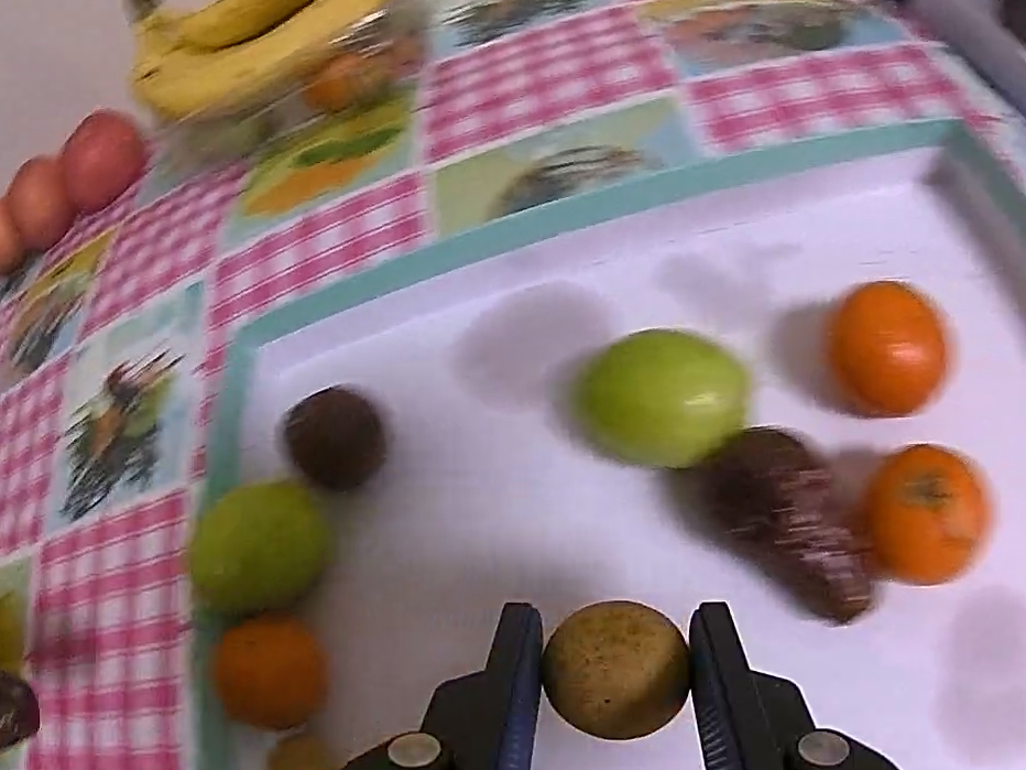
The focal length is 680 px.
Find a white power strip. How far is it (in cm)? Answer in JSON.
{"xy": [1017, 46], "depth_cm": 22.7}
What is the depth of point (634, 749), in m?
0.168
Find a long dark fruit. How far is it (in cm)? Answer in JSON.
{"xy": [788, 538], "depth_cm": 15.9}
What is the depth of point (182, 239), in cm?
32.3
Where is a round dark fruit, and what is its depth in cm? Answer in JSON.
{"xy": [331, 436], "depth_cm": 20.2}
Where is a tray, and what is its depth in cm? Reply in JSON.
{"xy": [831, 209], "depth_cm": 23.3}
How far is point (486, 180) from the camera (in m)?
0.273
